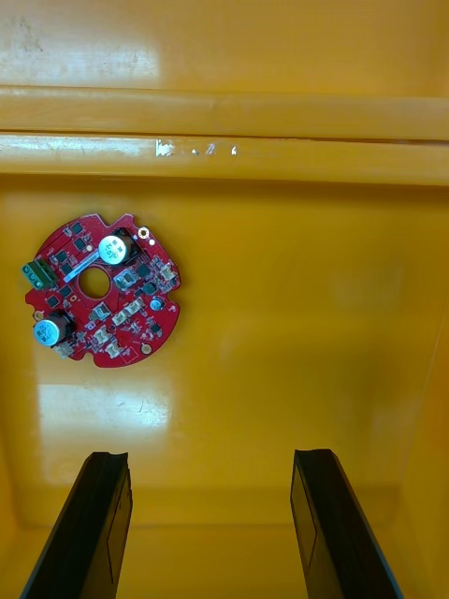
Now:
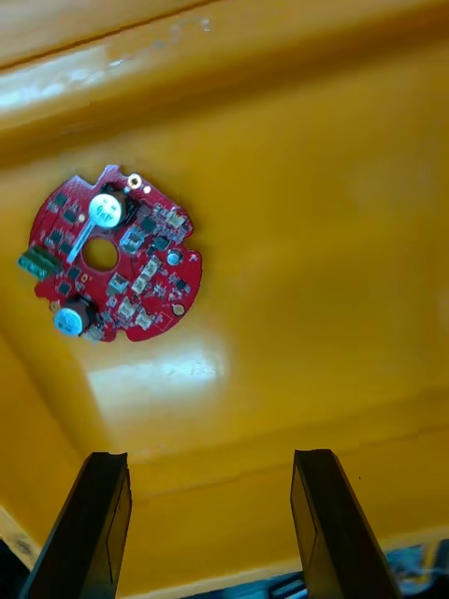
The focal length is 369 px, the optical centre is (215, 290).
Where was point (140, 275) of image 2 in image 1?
[123, 310]
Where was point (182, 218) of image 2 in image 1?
[173, 274]
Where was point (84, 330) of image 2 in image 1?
[57, 344]
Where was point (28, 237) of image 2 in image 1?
[37, 250]
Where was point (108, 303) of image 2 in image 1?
[86, 326]
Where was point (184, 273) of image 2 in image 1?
[161, 319]
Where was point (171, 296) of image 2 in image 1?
[144, 335]
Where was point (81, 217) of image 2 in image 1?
[89, 248]
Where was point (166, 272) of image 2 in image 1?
[145, 314]
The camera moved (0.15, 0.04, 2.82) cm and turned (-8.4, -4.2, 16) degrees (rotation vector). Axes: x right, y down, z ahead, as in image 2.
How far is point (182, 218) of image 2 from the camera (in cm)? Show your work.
Match in image 1: (173, 274)
Lens distortion: small
With the camera's turn undone = (173, 274) rotated by (8.4, 4.2, -16) degrees = (189, 229)
Parallax in y = 229 - 218 = 11 px
Pixels from centre = 229 - 290 = -61 px
Depth = (focal length · move down - pixels from centre · move ahead) / parallax = (369 · 0.04 - (-61) · 2.82) / 11 = (14.76 - (-172.02)) / 11 = 186.78 / 11 = 17.0 cm
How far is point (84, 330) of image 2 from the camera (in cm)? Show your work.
Match in image 1: (57, 344)
Lens distortion: small
With the camera's turn undone = (57, 344) rotated by (8.4, 4.2, -16) degrees = (103, 325)
Parallax in x = 103 - 84 = 19 px
Pixels from centre = 103 - 215 = -112 px
Depth = (focal length · move right - pixels from centre · move ahead) / parallax = (369 · 0.15 - (-112) · 2.82) / 19 = (55.35 - (-315.84)) / 19 = 371.19 / 19 = 19.5 cm
